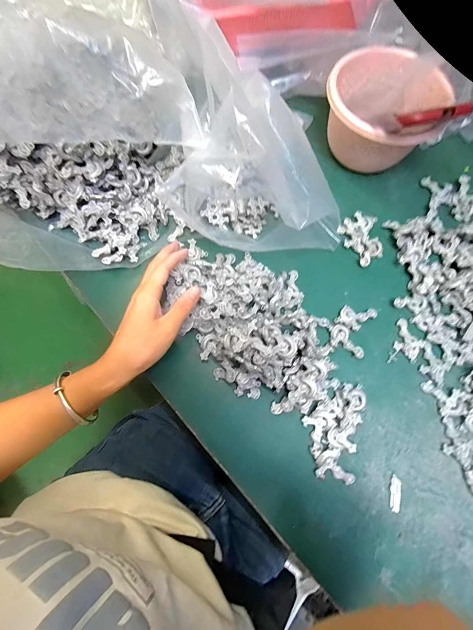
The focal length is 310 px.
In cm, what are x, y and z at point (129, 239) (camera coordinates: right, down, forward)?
(-13.0, -9.2, 37.0)

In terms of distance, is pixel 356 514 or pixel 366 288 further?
pixel 366 288

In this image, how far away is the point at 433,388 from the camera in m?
0.34

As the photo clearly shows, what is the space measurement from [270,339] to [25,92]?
1.201 feet

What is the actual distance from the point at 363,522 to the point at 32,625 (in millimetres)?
274

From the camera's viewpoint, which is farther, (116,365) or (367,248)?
(367,248)

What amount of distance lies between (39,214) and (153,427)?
1.022ft

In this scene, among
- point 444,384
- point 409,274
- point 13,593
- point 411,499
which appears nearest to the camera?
point 13,593

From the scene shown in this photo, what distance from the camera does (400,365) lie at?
0.35m

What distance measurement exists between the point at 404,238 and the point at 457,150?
0.21 metres

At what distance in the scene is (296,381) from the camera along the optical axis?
31.3cm

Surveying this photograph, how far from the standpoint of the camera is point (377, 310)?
14.70 inches

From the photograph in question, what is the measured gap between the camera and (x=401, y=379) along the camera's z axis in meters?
0.35

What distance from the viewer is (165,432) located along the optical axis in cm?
42.0

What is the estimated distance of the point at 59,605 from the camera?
0.17m

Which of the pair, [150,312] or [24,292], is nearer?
[150,312]

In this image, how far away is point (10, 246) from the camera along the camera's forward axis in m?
0.33

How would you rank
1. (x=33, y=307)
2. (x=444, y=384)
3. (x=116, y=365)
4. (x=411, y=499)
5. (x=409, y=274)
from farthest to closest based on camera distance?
(x=33, y=307) → (x=409, y=274) → (x=444, y=384) → (x=411, y=499) → (x=116, y=365)

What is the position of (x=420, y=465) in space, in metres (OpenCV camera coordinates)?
(0.193, 0.158, 0.319)

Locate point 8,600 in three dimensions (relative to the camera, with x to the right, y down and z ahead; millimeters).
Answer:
(-123, 154, 165)

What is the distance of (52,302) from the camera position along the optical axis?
1.15m

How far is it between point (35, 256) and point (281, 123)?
0.966ft

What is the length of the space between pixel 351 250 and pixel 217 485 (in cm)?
34.9
